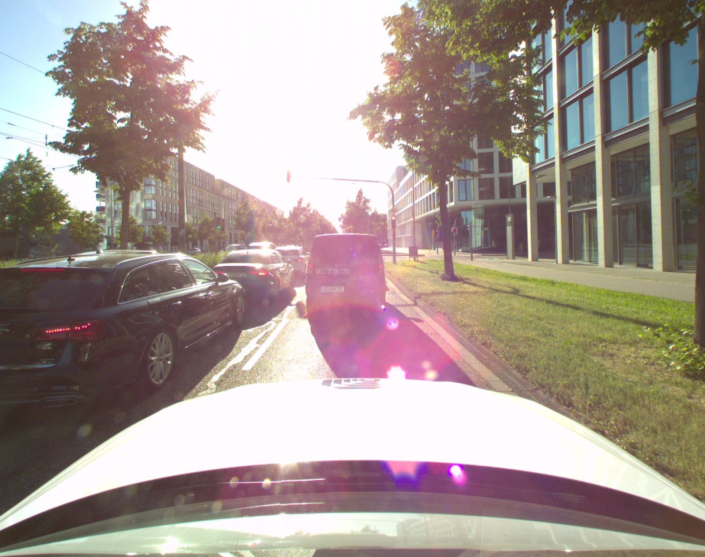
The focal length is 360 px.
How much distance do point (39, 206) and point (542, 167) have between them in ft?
113

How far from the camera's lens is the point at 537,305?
811 centimetres

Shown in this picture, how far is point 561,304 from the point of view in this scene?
8170 millimetres

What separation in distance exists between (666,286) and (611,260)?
9.59 m

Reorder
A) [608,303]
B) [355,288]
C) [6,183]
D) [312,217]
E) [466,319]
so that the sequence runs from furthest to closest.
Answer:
[312,217] > [6,183] > [608,303] > [355,288] > [466,319]

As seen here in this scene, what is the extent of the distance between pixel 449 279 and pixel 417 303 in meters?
4.72

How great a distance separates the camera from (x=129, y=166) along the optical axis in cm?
1335

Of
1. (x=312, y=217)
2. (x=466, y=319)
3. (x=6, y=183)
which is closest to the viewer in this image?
(x=466, y=319)

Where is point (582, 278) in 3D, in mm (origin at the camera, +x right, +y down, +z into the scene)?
(9768, -62, 15578)

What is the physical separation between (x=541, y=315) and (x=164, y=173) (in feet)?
49.8

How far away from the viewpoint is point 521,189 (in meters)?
46.6

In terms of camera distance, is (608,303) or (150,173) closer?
(608,303)

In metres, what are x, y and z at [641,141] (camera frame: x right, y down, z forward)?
(15.50, -7.27, 18.93)

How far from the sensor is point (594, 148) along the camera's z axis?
21.0 metres

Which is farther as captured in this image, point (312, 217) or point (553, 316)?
point (312, 217)

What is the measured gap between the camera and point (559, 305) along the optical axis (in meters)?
8.00

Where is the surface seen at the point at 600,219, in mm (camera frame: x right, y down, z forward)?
(14302, -3399, 20821)

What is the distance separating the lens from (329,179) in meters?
23.1

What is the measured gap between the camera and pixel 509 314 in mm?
7025

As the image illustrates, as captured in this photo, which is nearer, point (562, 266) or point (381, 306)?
point (381, 306)

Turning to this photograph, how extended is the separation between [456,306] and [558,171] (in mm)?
21899

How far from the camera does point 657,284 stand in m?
12.6

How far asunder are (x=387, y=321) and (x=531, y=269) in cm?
1645
